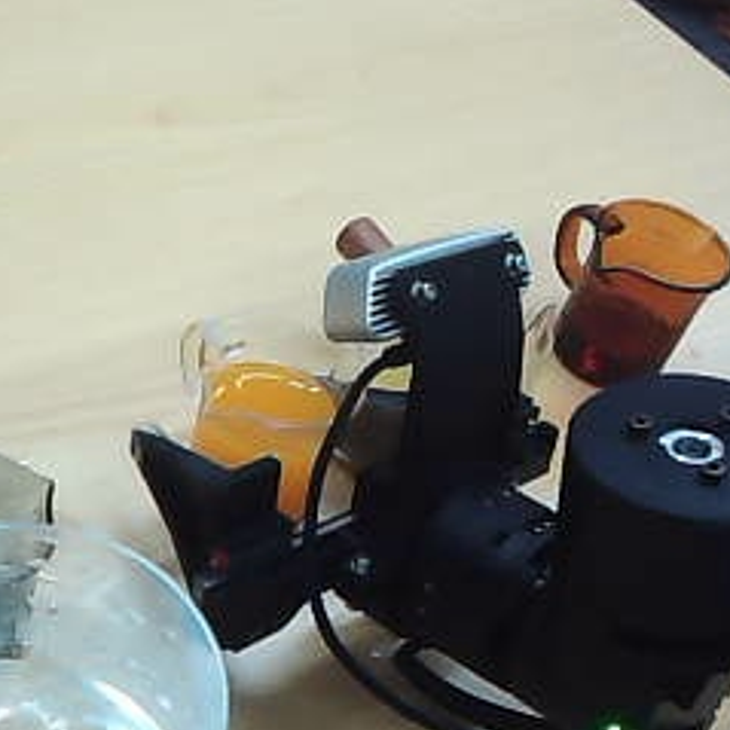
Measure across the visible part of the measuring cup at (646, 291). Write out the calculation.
Actual size ≈ 5.7 cm
Opposite edges: (569, 291), (713, 291)
Size in pixels = 713 − 569 = 144 px
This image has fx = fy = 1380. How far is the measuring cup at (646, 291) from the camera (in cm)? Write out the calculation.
Distance from the camera = focal length × actual size / size in pixels = 1380 × 5.7 / 144 = 54.6 cm
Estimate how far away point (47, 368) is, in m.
0.551
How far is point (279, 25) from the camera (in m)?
0.755
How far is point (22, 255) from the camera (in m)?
0.592
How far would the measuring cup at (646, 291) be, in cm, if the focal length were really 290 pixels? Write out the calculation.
Distance from the camera = focal length × actual size / size in pixels = 290 × 5.7 / 144 = 11.5 cm
